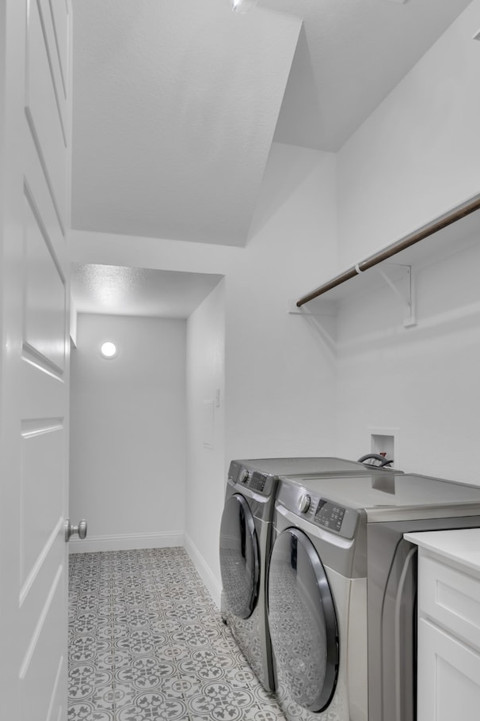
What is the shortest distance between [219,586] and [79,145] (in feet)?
8.11

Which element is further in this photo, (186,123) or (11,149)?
(186,123)

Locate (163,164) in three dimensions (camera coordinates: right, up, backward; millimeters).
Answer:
(-378, 970, -2434)

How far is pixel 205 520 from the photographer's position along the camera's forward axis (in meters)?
3.26

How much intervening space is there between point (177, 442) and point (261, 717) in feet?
7.88

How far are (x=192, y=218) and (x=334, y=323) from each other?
1050 mm

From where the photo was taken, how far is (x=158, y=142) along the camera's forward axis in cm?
234

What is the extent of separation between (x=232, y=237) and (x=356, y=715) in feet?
7.45

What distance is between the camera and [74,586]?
3065 mm

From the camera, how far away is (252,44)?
212cm

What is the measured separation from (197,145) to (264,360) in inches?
47.6

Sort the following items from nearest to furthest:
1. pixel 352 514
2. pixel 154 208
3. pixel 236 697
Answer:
pixel 352 514
pixel 236 697
pixel 154 208

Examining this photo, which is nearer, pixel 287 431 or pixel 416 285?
pixel 416 285

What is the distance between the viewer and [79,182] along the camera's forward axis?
243cm

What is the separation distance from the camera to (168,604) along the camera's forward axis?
112 inches

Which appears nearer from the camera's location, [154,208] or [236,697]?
[236,697]

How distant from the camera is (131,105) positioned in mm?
2198

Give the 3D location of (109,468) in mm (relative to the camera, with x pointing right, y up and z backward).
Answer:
(-1038, -864, -3904)

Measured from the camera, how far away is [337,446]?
292 cm

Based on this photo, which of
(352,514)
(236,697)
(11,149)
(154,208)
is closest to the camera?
(11,149)

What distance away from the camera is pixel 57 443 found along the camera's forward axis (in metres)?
1.11

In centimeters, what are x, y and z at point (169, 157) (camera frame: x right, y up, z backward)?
(-34, 99, -241)

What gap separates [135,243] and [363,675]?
227 cm
